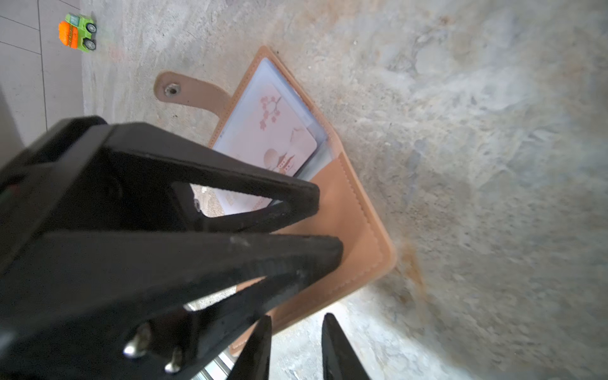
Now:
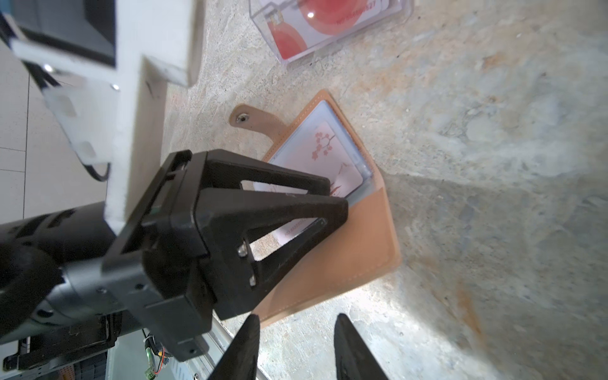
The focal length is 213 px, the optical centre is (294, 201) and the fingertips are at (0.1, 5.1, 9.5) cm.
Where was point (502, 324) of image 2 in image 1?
[442, 274]
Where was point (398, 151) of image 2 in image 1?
[345, 94]
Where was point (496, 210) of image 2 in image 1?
[442, 154]
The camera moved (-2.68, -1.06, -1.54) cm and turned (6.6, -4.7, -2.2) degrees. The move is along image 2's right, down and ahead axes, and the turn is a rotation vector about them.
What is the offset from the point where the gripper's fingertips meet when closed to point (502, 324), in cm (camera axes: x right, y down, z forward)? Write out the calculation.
In image 1: (442, 274)
Lens distortion: small
Corrected for the turn = (442, 274) rotated by (-6.6, 4.7, 2.2) degrees = (475, 315)
Parallax in x = 475 - 502 = -27 px
Pixels from centre = 475 - 294 = 181 px
Depth = (focal length · move right - pixels from centre · move ahead) / parallax = (213 · (-2.68) - 181 · (-1.54)) / (-27) = (-570.84 - (-278.74)) / (-27) = -292.1 / (-27) = 10.8 cm
Right of the camera ≈ 10.6 cm
Down from the camera ≈ 5.8 cm
Offset = (right, down, depth) - fingertips = (10.6, 5.8, 10.8) - (0.1, 5.1, 9.5) = (10.5, 0.7, 1.3) cm
Between the fingers? no
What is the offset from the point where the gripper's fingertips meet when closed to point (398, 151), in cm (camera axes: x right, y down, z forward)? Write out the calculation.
In image 1: (345, 94)
Lens distortion: small
Corrected for the turn = (345, 94) rotated by (-6.6, 4.7, 2.2) degrees = (364, 123)
Parallax in x = 364 - 398 = -34 px
Pixels from centre = 364 - 294 = 70 px
Depth = (focal length · move right - pixels from centre · move ahead) / parallax = (213 · (-2.68) - 70 · (-1.54)) / (-34) = (-570.84 - (-107.8)) / (-34) = -463.04 / (-34) = 13.6 cm
Right of the camera ≈ 6.6 cm
Down from the camera ≈ -3.0 cm
Offset = (right, down, depth) - fingertips = (6.6, -3.0, 13.6) - (0.1, 5.1, 9.5) = (6.5, -8.1, 4.1) cm
Between the fingers? no
